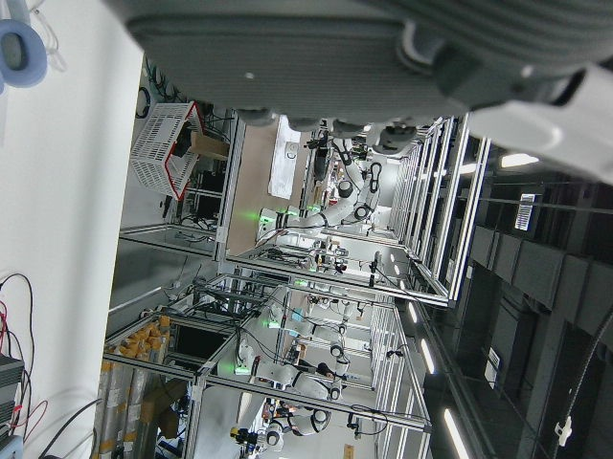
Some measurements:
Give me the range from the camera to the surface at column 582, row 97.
About 9.1 centimeters from the camera.
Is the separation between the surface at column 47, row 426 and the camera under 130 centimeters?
yes
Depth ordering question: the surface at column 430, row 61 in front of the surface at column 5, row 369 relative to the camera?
yes
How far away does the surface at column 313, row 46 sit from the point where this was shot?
It's roughly 9.0 centimeters from the lens.
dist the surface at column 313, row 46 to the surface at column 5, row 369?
I get 98.2 centimeters.
